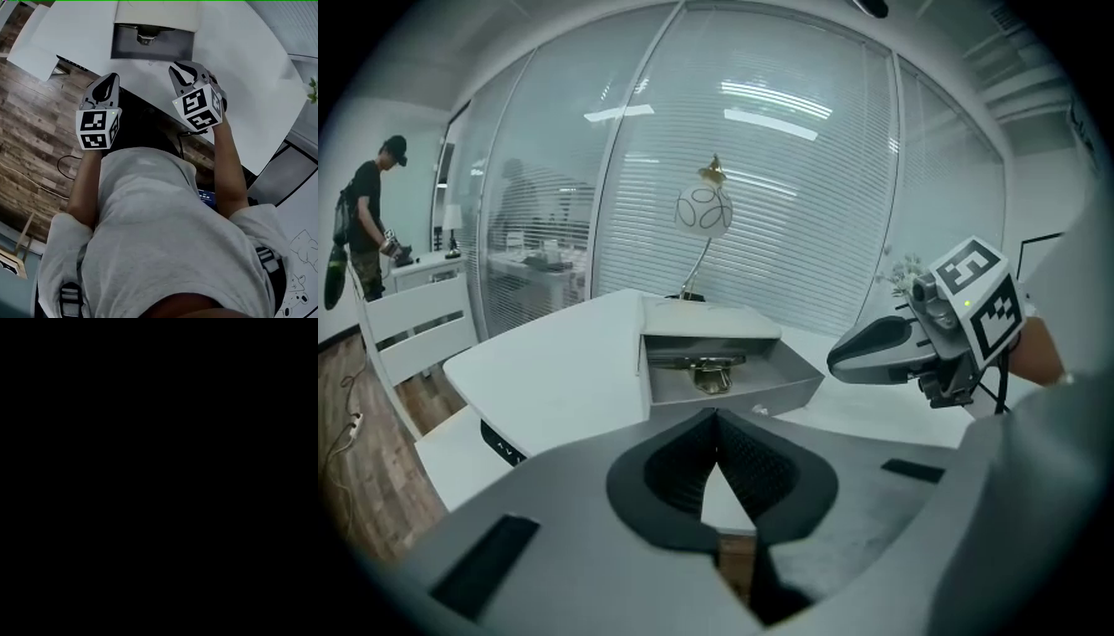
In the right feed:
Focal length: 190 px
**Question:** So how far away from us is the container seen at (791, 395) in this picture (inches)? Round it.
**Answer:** 9 in

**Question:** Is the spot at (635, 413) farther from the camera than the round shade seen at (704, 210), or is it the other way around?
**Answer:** the round shade seen at (704, 210)

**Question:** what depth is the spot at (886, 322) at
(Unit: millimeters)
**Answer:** 160 mm

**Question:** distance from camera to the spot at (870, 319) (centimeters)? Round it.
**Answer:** 18 cm

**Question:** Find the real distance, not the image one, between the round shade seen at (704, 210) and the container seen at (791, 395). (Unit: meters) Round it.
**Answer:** 0.35 m

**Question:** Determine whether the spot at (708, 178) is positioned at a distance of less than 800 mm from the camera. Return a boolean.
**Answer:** true

